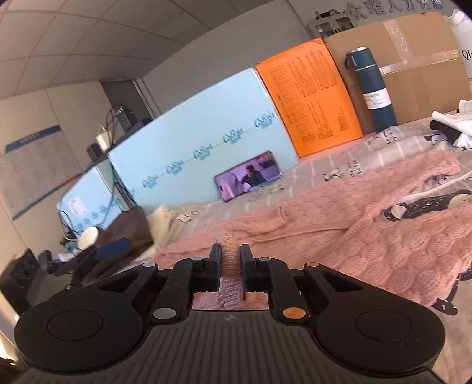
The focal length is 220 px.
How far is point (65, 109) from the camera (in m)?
2.180
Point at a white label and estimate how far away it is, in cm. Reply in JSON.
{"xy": [379, 99], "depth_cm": 36.6}
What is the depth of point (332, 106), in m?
0.479
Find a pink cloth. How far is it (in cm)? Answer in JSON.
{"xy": [402, 256], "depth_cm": 14.6}
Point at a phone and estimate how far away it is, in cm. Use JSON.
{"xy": [261, 169], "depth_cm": 52.8}
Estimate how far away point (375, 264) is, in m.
0.164
